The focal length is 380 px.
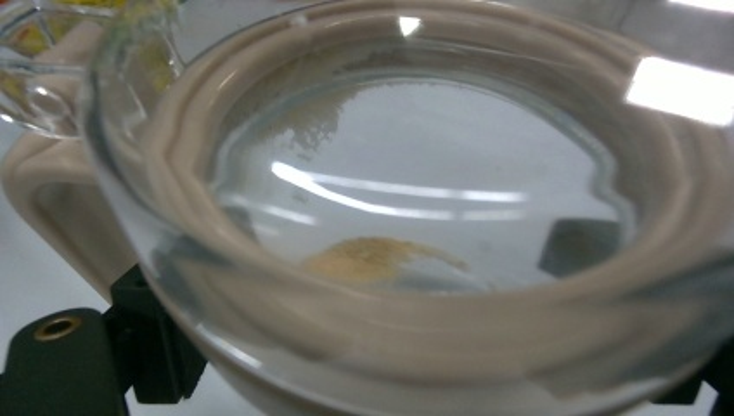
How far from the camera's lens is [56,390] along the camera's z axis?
0.163 feet

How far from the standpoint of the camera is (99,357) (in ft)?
0.178

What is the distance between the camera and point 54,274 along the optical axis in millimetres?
191

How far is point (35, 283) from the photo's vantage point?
0.619ft

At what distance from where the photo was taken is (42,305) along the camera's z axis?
18.0cm

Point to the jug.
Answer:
(407, 226)

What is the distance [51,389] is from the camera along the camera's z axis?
0.050 meters

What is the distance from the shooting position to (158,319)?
6.6 cm

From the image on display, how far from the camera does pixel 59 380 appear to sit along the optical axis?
5.1 centimetres
